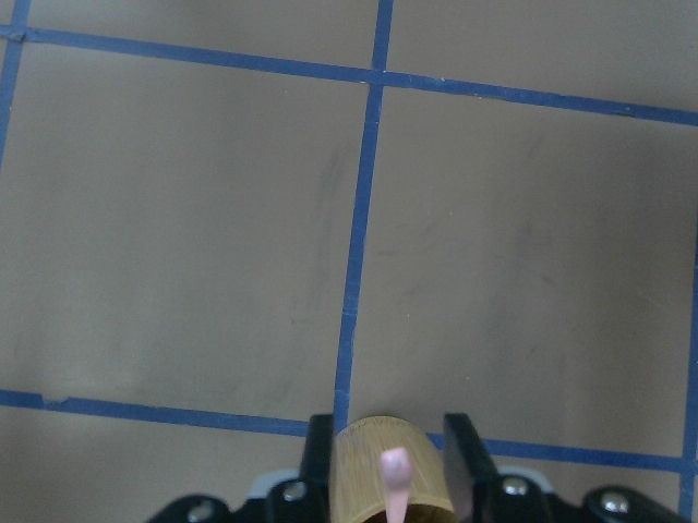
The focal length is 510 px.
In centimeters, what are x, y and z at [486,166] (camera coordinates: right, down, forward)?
(9.1, -6.4, 34.1)

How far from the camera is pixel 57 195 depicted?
12.92 inches

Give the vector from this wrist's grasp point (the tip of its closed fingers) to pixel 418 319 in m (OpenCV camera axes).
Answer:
(0.032, -0.019, 0.173)

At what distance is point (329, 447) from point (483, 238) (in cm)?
23.3

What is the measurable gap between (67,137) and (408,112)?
0.225 metres

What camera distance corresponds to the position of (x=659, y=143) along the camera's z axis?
34.7 centimetres

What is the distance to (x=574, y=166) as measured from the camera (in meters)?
0.344

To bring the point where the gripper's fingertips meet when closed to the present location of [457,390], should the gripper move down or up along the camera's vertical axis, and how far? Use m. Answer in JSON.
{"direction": "down", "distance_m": 0.027}

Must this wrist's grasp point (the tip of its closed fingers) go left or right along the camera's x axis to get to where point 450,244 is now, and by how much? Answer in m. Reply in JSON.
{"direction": "right", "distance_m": 0.054}

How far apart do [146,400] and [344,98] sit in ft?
0.771

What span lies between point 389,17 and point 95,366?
30.1 centimetres

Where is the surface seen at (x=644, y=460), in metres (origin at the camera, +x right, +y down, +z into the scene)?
(0.194, 0.132, 0.334)

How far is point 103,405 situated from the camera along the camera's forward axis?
322 mm

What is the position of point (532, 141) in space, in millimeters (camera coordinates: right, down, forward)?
(123, -82, 344)

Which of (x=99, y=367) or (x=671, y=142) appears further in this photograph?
(x=671, y=142)

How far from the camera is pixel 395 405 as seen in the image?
0.330 meters

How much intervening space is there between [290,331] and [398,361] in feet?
0.239

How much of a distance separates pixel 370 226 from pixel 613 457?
8.72 inches

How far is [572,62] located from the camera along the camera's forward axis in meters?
0.348

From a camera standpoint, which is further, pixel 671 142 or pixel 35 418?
pixel 671 142

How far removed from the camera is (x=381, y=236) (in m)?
0.336

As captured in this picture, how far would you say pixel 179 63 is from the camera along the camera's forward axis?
1.105 feet

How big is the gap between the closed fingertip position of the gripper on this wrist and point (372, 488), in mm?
71

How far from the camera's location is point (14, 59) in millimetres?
332
